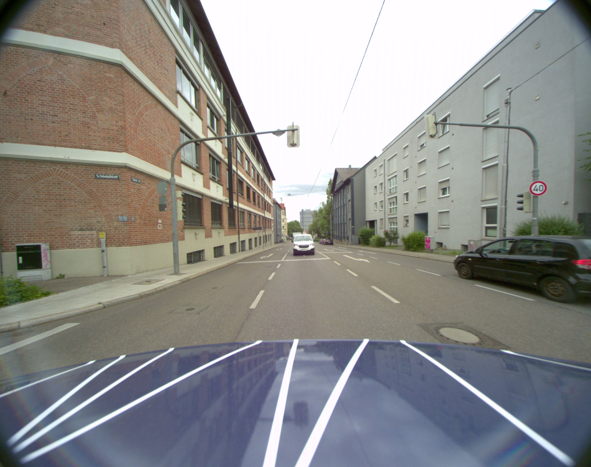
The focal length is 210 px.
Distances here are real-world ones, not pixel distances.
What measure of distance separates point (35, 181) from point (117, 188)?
2.16 m

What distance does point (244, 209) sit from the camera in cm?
2512

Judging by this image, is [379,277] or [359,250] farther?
[359,250]

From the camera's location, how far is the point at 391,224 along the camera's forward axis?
2971 centimetres

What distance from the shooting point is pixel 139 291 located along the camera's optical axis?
20.5 ft

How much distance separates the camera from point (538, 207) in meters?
11.2

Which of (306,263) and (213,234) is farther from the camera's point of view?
(213,234)

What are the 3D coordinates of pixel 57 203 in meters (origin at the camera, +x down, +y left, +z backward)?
(-1.11, 8.14, -7.06)

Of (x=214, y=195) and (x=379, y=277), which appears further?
(x=214, y=195)

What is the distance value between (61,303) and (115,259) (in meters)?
2.78

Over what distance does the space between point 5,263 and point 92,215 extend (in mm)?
2697

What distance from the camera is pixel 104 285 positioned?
6880 mm

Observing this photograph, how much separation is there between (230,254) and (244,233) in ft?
18.1

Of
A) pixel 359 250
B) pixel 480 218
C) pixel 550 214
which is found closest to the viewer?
pixel 550 214

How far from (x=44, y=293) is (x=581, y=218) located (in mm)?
20536

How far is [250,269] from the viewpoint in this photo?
36.2 feet

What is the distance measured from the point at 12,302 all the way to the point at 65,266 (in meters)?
2.98

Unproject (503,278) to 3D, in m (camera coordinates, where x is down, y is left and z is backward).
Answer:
(1.14, -5.61, -5.63)

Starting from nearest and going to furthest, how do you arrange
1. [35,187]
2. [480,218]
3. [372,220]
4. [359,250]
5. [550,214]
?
[35,187]
[550,214]
[480,218]
[359,250]
[372,220]

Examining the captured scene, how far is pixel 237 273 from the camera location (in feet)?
32.4

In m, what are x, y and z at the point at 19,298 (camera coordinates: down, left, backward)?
(1.46, 6.43, -4.82)

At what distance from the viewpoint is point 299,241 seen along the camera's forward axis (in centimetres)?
1991

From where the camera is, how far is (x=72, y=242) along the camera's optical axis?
286 inches
